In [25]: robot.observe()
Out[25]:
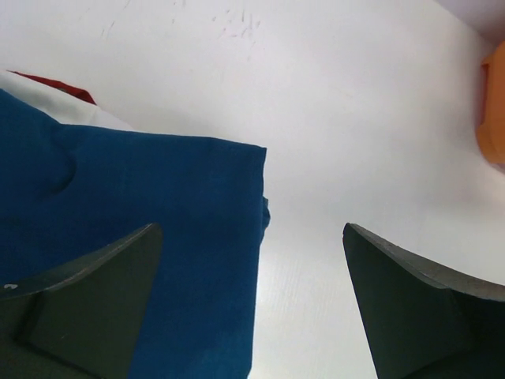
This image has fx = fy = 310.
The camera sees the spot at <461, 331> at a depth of 6 cm.
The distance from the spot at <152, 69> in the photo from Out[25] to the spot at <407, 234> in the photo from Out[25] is 38 cm.
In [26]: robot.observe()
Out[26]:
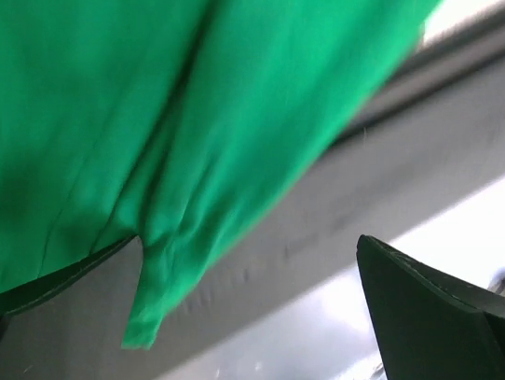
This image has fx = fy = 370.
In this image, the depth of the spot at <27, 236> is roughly 12 cm.
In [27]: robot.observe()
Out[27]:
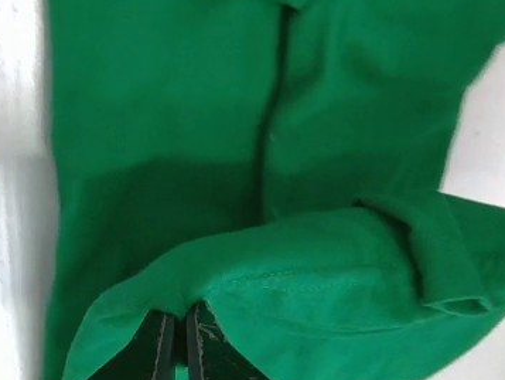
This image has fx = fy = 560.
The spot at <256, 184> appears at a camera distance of 23 cm.
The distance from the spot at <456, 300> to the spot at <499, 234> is 3 cm.
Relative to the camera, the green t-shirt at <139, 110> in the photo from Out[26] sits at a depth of 12 cm.
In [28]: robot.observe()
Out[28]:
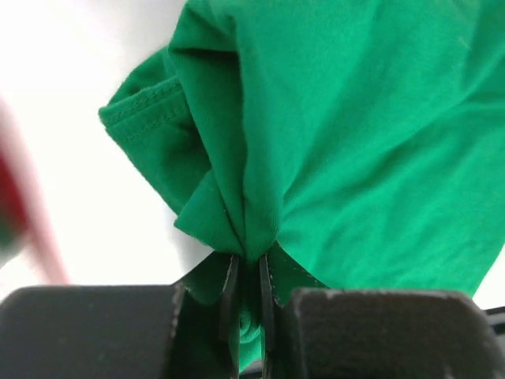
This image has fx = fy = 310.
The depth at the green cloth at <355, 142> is 16 cm.
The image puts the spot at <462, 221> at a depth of 22 cm.
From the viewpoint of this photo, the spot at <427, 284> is 23 cm away.
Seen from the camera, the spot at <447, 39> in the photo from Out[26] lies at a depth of 16 cm.
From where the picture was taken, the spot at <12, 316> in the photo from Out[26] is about 7 cm away.
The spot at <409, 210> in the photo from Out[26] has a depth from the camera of 26 cm.
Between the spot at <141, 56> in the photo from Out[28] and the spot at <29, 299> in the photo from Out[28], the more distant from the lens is the spot at <141, 56> in the photo from Out[28].
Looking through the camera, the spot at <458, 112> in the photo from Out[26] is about 21 cm away.
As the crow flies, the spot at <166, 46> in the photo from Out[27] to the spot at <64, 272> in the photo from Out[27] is 9 cm.
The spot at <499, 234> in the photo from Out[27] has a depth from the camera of 21 cm.
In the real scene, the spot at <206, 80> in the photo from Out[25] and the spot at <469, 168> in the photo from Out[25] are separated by 43 cm, point to point.
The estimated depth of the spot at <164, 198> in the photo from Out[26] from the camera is 13 cm.
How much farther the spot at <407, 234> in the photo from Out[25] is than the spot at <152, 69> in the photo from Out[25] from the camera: 10 cm.
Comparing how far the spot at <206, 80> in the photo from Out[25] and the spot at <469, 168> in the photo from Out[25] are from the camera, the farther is the spot at <469, 168> in the photo from Out[25].
